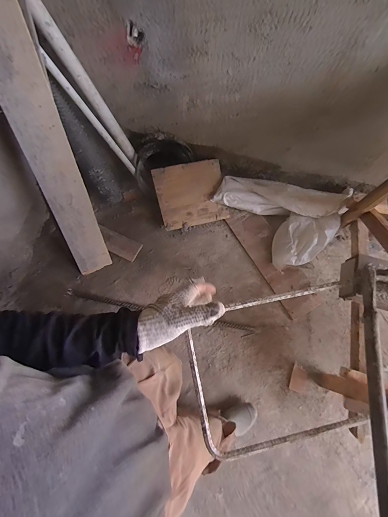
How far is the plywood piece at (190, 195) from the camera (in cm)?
146.4
